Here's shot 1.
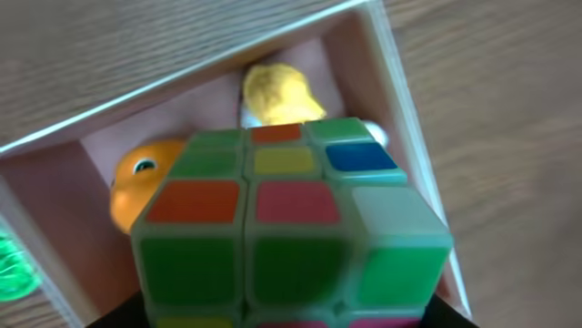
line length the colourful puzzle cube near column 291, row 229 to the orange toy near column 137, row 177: 14.1 cm.
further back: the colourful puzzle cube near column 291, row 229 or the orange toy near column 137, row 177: The orange toy.
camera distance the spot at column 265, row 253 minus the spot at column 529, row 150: -21.8 cm.
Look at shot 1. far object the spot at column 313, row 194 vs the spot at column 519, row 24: The spot at column 519, row 24.
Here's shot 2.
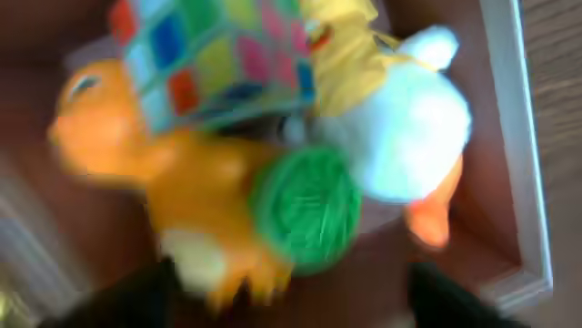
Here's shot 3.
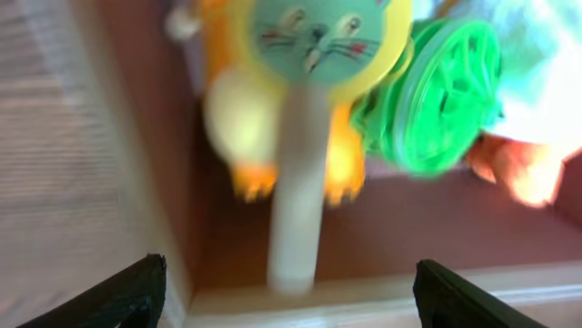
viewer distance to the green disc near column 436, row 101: 9.3 cm.
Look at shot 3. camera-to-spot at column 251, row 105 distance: 9.2 cm.
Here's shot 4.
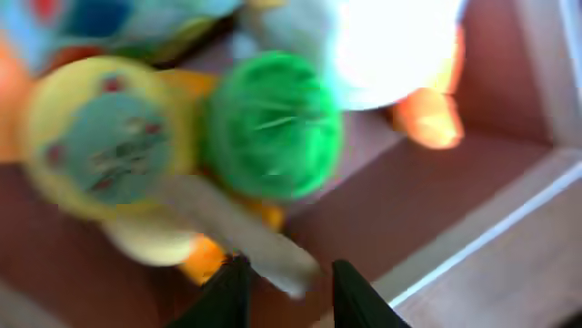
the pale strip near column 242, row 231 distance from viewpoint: 10.0 cm.
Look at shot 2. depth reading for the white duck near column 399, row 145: 13.1 cm.
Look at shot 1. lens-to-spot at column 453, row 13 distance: 23.0 cm.
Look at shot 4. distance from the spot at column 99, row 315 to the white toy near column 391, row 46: 14.8 cm.
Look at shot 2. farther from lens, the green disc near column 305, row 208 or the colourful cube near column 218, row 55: The green disc.
